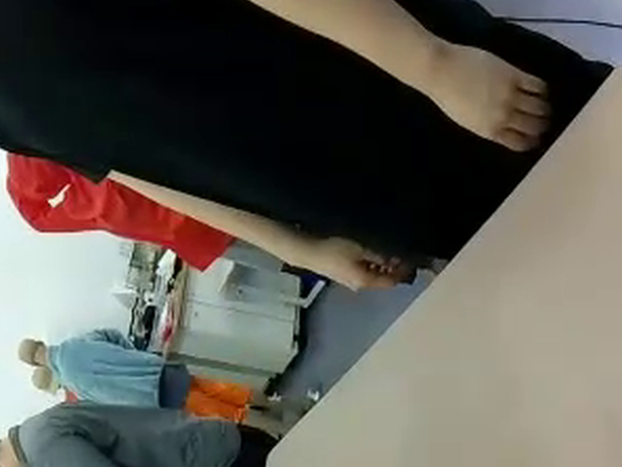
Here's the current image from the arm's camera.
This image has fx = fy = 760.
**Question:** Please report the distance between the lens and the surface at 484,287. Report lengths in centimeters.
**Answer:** Roughly 67.5cm.

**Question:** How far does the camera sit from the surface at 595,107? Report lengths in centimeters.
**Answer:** The surface at 595,107 sits about 55.1cm away.

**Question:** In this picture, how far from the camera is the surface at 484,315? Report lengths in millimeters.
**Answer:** Somewhere near 662mm.

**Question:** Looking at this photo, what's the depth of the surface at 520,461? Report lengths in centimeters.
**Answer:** The surface at 520,461 sits about 54.0cm away.

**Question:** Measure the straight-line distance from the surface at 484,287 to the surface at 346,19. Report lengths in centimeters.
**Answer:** Roughly 27.3cm.

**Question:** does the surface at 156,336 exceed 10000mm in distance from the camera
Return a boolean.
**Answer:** false

